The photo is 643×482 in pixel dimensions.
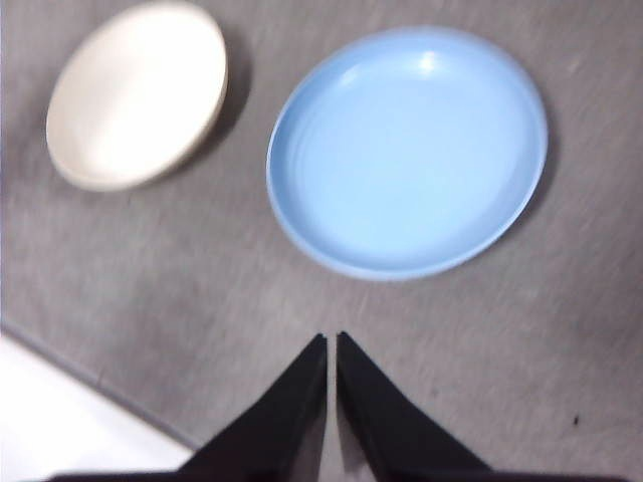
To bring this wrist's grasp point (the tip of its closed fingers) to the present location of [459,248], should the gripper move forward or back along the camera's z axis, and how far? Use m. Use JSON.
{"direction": "forward", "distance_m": 0.180}

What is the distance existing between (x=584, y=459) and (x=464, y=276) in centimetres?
12.4

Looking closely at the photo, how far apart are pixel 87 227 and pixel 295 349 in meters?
0.242

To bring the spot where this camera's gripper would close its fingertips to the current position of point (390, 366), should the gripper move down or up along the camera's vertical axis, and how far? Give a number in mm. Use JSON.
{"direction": "down", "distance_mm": 56}

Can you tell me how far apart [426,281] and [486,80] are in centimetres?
15.6

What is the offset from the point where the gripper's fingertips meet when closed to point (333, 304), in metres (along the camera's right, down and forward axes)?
(0.002, 0.018, 0.209)

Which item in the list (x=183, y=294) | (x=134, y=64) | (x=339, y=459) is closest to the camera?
(x=339, y=459)

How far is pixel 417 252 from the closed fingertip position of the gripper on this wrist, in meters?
0.205

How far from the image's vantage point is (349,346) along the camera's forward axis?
11.1cm

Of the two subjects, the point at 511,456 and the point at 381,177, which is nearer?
the point at 511,456

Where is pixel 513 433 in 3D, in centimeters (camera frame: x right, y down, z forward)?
(11.1, 11.6, 27.3)

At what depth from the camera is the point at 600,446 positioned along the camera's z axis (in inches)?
10.18

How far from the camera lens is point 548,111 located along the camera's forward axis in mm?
329

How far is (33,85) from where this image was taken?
0.518 m

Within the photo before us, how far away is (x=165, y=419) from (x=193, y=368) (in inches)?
1.66

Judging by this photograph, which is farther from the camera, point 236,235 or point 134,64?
point 134,64

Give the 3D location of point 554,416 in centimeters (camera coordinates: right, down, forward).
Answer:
(13.3, 10.5, 27.0)

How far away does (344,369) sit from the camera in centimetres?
9.9

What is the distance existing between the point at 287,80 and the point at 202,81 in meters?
0.086

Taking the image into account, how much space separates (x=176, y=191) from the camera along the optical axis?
408 millimetres

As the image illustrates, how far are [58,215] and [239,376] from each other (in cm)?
25.5

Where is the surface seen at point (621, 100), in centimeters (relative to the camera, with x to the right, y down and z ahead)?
(20.3, -9.7, 31.6)

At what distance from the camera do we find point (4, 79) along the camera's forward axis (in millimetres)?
538

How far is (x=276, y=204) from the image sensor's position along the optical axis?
0.347 metres

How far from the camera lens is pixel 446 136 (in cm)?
34.2

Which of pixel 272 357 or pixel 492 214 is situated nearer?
pixel 492 214

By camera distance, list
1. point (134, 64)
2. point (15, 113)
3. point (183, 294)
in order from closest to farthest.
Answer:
point (183, 294), point (134, 64), point (15, 113)
